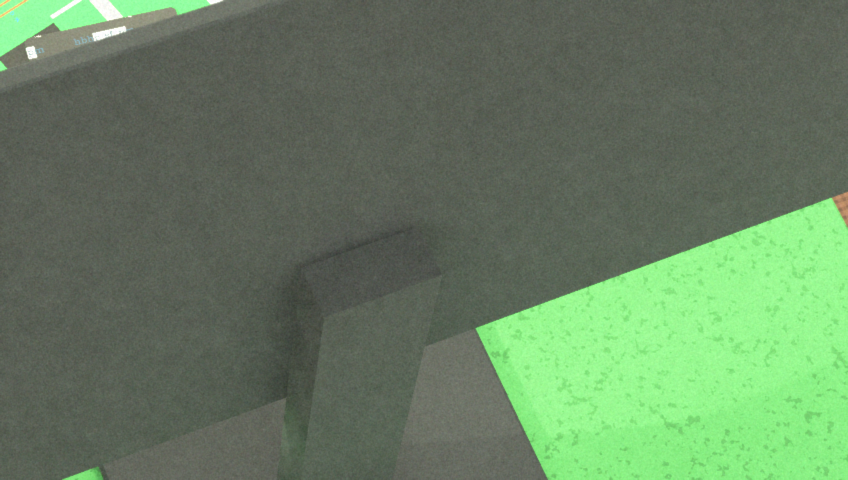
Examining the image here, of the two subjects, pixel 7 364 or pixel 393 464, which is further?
pixel 393 464

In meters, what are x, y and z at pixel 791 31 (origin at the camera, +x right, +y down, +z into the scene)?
(0.157, -0.089, 0.996)

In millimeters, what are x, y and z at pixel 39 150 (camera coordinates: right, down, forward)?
(-134, -31, 812)

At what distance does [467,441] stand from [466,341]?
5.9cm

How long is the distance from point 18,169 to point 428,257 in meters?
0.24

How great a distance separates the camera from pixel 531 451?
1.26 metres

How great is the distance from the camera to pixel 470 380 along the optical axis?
4.176 ft

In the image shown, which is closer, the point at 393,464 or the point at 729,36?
the point at 729,36

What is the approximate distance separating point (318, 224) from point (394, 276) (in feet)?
0.16

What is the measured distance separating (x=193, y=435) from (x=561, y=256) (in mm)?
246

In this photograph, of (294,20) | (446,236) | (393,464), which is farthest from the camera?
(393,464)

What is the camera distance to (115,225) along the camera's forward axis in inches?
34.96

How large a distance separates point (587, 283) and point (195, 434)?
9.16 inches

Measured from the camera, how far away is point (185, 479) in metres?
1.23

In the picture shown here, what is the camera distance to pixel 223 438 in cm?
124.4

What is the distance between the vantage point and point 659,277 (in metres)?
1.32

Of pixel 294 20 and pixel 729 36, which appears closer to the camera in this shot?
pixel 294 20

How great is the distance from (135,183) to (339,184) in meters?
0.10

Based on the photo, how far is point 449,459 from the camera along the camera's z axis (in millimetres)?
1251

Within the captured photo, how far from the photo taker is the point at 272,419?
1252mm

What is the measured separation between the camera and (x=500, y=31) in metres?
0.88

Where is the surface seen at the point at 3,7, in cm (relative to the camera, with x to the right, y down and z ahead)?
(-23.3, -12.9, 129.3)

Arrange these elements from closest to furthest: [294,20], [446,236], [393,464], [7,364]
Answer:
1. [294,20]
2. [7,364]
3. [446,236]
4. [393,464]
